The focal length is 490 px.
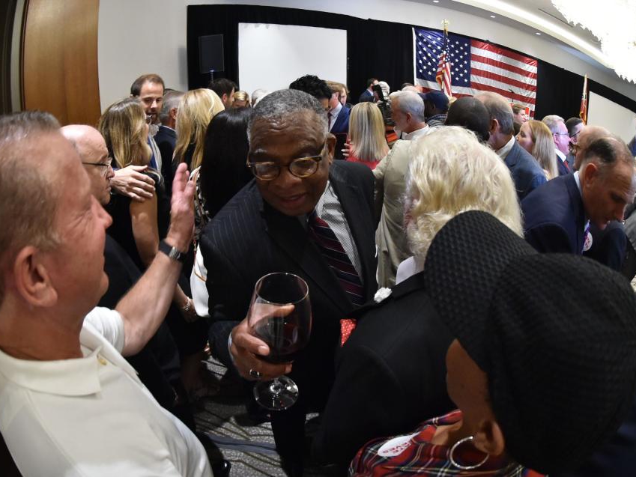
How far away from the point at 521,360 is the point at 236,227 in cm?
124

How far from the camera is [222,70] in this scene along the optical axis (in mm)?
8658

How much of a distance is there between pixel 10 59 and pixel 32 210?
1.70 metres

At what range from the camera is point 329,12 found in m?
10.8

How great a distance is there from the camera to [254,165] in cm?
170

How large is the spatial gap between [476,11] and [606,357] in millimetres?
14209

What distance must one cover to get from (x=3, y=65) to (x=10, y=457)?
160 cm

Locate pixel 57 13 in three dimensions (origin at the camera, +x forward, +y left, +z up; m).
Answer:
(2.44, 1.33, 1.15)

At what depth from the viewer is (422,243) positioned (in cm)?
139

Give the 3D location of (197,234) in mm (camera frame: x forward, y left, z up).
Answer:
(2834, 708, 22)

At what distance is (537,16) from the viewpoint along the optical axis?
13.7 meters

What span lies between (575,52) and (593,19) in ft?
33.6

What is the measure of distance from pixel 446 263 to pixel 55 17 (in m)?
2.53

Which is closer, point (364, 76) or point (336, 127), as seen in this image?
point (336, 127)

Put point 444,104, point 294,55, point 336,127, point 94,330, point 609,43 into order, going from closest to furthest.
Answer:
point 94,330 < point 444,104 < point 336,127 < point 609,43 < point 294,55

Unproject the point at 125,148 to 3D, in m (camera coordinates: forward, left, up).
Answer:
(2.49, 1.00, 0.46)

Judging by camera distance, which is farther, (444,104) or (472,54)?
(472,54)

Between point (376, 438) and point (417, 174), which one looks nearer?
point (376, 438)

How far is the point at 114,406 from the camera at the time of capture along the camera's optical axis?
92 cm

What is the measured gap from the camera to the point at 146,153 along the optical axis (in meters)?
2.59

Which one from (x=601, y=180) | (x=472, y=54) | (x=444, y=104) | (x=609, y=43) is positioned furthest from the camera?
(x=472, y=54)

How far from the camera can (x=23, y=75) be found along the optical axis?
2.14m

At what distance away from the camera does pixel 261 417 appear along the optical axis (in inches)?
109
